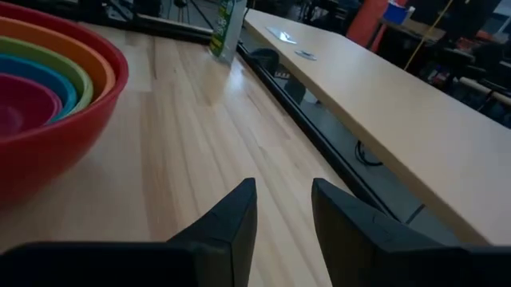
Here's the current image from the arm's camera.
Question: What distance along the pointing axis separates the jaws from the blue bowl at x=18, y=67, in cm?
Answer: 16.1cm

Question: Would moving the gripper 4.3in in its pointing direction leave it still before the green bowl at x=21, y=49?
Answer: yep

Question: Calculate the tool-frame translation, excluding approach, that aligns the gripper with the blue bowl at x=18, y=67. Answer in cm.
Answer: left 24.0cm and up 3.9cm

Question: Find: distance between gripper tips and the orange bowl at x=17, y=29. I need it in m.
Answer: 0.321m

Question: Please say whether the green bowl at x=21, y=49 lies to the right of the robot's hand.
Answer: nope

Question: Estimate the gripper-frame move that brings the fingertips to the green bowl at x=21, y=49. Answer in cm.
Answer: left 24.1cm, up 5.5cm and forward 17.2cm

